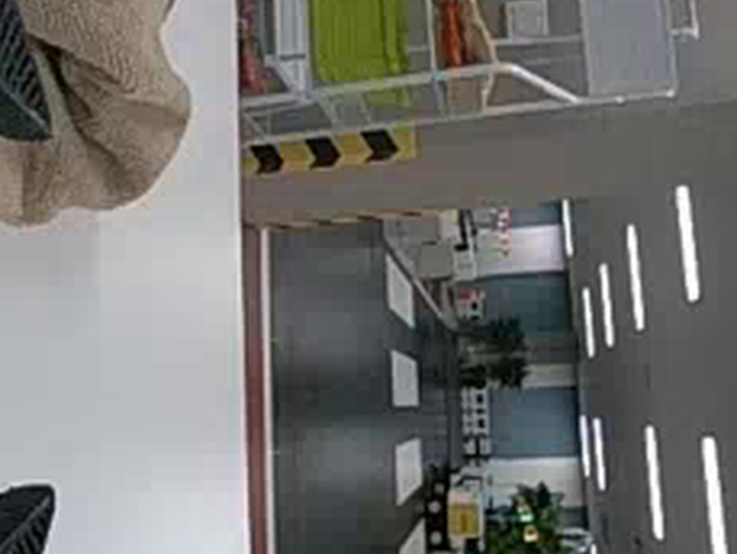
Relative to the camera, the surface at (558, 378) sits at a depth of 9.86 m.
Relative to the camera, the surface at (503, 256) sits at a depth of 10.47 m.
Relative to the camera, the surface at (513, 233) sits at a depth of 10.41 m.
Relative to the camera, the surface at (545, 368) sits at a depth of 9.91 m.
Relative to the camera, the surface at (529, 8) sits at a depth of 2.22 m.
